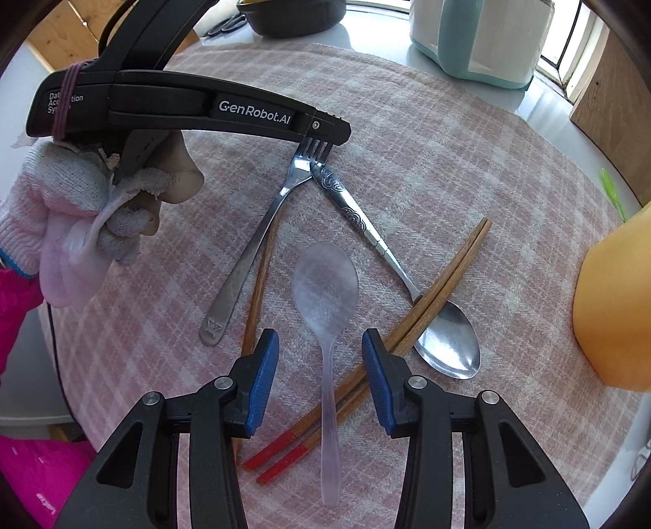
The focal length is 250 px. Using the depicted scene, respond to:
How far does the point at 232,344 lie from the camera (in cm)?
14.2

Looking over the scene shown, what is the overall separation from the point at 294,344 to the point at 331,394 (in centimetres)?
3.5

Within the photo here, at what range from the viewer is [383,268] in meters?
0.141

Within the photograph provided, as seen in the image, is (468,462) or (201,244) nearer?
(468,462)

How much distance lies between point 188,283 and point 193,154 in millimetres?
122

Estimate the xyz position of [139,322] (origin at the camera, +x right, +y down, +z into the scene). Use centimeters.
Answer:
(-14.1, 4.1, 15.5)

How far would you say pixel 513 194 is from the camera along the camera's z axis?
14.0 cm

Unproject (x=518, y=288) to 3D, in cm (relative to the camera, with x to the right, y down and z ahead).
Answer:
(12.7, 1.1, 12.5)

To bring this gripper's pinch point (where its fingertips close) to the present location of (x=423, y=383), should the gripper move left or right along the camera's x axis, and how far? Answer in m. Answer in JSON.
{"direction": "right", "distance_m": 0.034}

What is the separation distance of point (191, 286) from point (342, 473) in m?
0.156

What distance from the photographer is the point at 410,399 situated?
7.1 cm

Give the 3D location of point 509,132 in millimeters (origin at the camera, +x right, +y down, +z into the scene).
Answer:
(172, -127, 153)

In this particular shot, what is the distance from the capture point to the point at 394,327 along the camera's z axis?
132 millimetres

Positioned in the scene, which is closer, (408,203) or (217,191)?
(408,203)

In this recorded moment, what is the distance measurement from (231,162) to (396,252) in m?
0.142

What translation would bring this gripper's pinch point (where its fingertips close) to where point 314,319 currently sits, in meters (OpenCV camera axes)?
(-0.005, -0.009, 0.010)

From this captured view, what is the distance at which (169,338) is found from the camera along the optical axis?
5.84 inches

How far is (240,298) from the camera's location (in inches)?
5.84

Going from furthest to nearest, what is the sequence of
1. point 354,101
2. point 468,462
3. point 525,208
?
point 354,101 > point 525,208 > point 468,462

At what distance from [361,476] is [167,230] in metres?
0.221

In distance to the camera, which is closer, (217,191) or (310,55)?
(217,191)

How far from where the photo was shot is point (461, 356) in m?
0.112

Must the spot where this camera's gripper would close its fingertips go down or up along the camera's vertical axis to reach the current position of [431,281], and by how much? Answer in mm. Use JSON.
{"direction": "up", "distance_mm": 30}

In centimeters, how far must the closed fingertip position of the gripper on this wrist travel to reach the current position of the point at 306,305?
2.3

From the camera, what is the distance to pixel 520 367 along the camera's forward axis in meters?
0.112

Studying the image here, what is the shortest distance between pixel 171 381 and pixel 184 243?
10.1cm

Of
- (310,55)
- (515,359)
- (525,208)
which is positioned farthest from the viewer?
(310,55)
